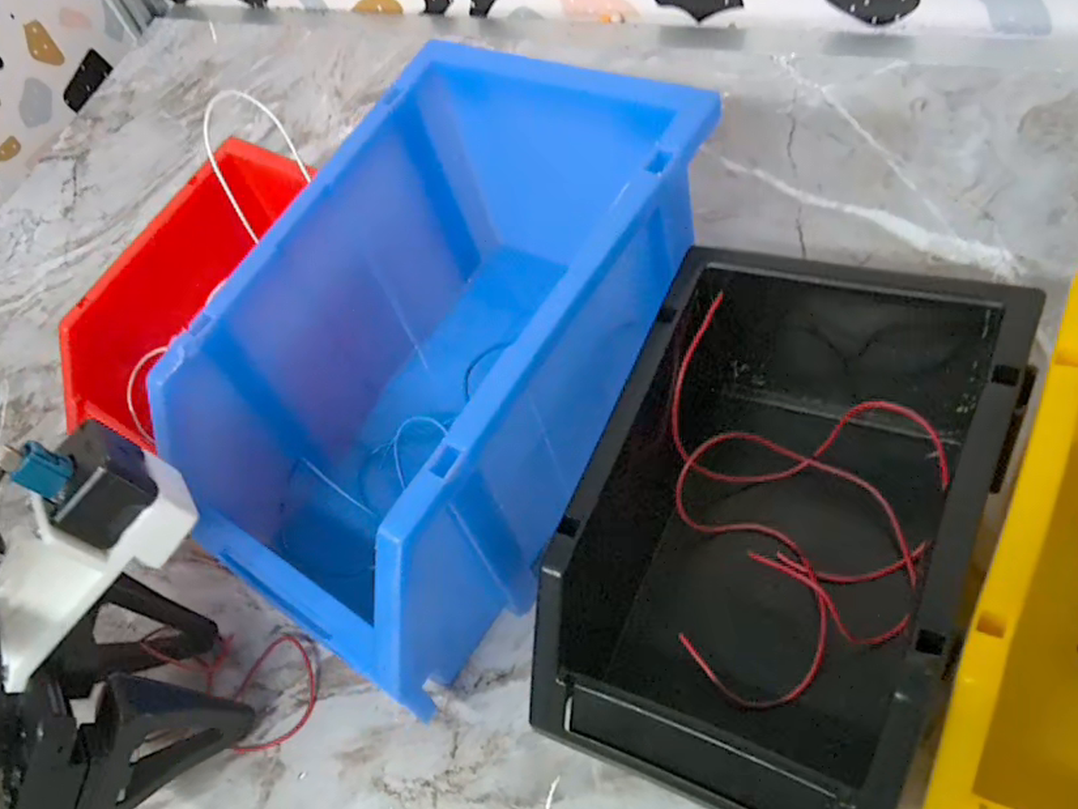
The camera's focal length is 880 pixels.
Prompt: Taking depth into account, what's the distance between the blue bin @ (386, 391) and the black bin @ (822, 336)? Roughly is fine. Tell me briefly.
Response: 8 inches or so.

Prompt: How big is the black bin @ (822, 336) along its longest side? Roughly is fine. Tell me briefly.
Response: It's about 7 inches long.

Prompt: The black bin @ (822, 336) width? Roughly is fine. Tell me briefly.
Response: Close to 5 inches.

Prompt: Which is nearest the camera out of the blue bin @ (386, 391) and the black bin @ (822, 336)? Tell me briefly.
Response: Going with the black bin.

